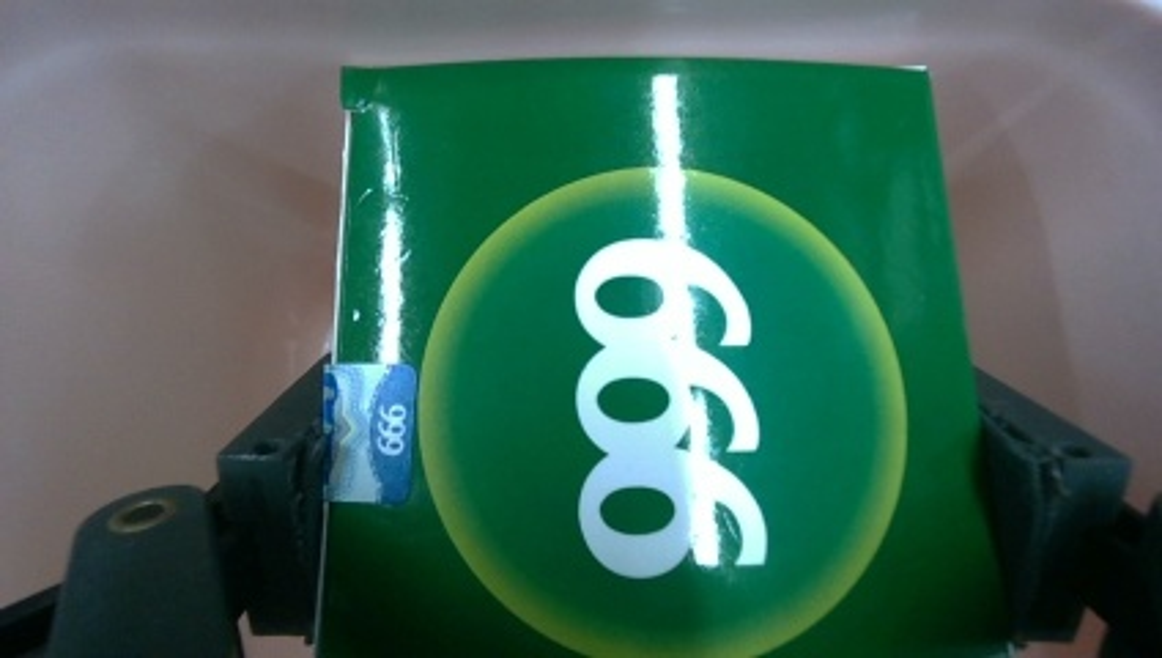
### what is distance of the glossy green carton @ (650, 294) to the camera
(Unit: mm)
About 74 millimeters from the camera.

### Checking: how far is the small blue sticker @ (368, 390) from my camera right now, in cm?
About 7.2 centimeters from the camera.

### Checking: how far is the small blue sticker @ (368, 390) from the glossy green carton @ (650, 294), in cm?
approx 3.6 centimeters

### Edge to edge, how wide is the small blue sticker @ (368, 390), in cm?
1.0 centimeters wide.

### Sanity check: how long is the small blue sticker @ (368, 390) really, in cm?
It's about 1.6 centimeters long.

